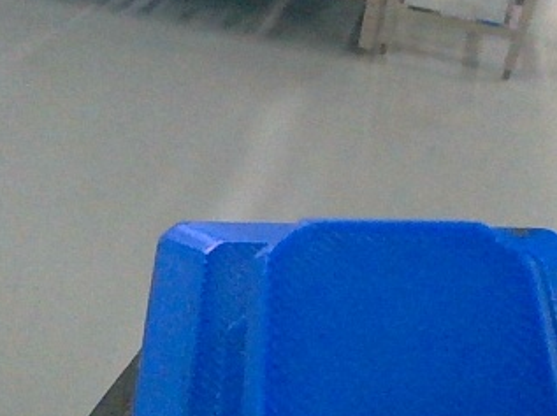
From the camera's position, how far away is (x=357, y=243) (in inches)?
2.83

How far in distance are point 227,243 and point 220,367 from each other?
0.01 metres

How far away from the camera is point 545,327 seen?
0.07 metres

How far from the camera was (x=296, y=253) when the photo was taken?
2.80 inches

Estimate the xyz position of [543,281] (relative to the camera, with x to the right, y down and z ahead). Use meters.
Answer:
(0.028, 0.008, 0.074)

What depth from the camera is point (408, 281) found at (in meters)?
0.07

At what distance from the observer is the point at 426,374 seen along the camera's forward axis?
2.61 inches

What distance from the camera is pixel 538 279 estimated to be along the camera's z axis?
7.4 centimetres

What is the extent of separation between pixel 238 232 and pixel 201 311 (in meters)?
0.01

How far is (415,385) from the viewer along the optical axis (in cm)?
6.6

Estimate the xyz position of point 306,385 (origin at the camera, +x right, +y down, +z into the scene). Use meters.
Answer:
(0.003, 0.016, 0.065)

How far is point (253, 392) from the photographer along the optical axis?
0.208 ft

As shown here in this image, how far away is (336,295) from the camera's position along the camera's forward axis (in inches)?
2.73

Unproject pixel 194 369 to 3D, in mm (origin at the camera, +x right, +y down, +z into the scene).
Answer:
(-8, 16, 70)

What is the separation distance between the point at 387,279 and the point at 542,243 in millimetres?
20
